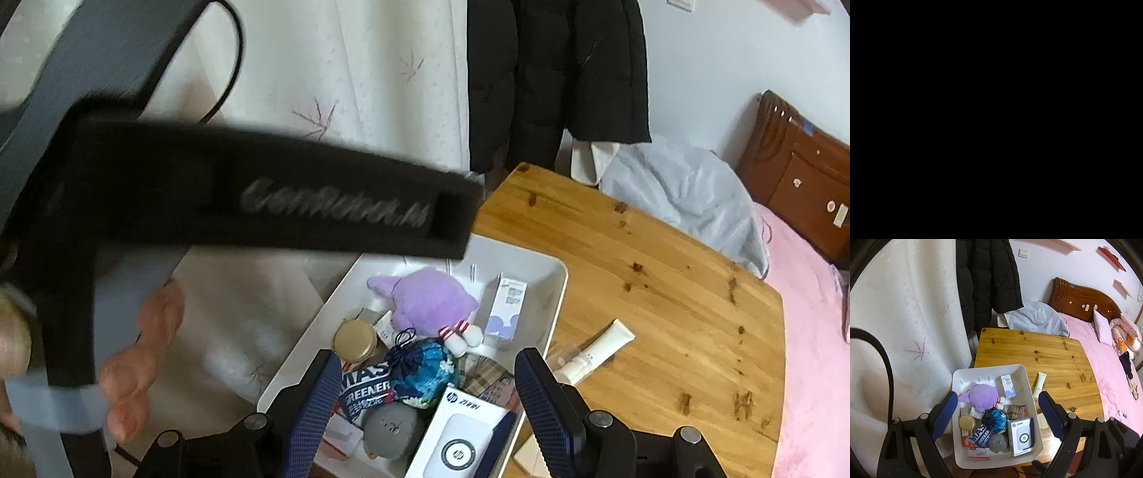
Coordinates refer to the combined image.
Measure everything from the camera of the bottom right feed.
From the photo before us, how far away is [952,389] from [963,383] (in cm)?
8.3

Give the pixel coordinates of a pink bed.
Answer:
[1115, 377]

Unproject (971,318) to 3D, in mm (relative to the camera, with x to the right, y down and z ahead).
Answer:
(-138, -228, 549)

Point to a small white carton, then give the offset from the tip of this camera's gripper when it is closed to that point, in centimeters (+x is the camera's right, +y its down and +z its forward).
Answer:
(1008, 386), offset (3.5, 4.5, 22.7)

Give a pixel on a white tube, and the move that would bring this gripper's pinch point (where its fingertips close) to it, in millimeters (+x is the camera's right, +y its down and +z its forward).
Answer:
[1039,385], offset (160, 56, 273)

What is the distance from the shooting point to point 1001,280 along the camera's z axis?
0.466 metres

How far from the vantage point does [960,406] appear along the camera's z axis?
1.002 feet

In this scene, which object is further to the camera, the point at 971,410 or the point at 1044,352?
the point at 1044,352

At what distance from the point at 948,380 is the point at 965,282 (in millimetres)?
419

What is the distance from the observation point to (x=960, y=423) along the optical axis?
26.3 cm

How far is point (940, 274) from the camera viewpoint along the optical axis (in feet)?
0.505

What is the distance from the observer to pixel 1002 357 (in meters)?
0.484

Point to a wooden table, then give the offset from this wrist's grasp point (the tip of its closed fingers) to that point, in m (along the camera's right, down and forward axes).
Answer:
(1051,356), offset (0.260, -0.058, 0.369)

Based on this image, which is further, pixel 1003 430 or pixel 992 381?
pixel 992 381

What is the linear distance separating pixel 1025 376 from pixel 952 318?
0.276 meters

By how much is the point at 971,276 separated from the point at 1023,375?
18.84 inches

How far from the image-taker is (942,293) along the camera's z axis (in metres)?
0.190

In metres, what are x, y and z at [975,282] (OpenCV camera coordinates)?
(-0.109, -0.374, 0.426)

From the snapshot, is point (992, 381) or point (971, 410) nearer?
point (971, 410)

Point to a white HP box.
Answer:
(1021,436)

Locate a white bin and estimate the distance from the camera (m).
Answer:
[989,369], 0.356 m

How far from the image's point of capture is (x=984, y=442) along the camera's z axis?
24.7 centimetres

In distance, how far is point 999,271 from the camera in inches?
16.74
